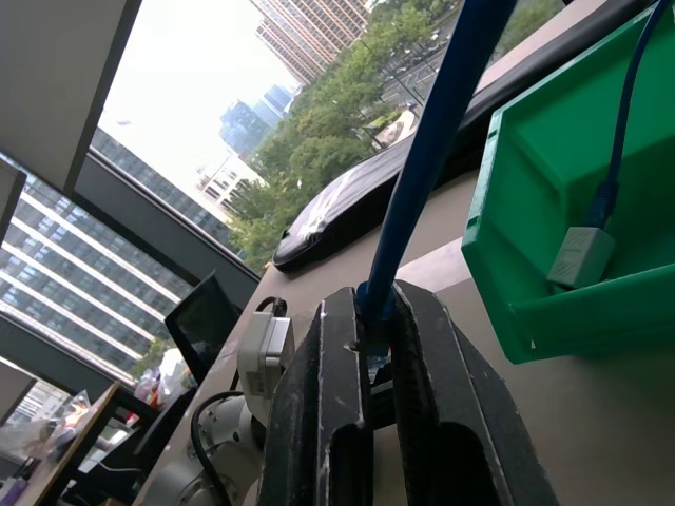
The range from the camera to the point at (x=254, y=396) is 0.271 meters.
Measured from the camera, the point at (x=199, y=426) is 0.317 meters away.
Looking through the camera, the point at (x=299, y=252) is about 0.670 meters away.
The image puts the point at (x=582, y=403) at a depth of 0.190 meters.
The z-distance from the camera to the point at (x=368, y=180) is 0.598 meters.
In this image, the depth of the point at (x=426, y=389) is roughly 0.064 meters.
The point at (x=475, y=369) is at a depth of 0.068 meters.
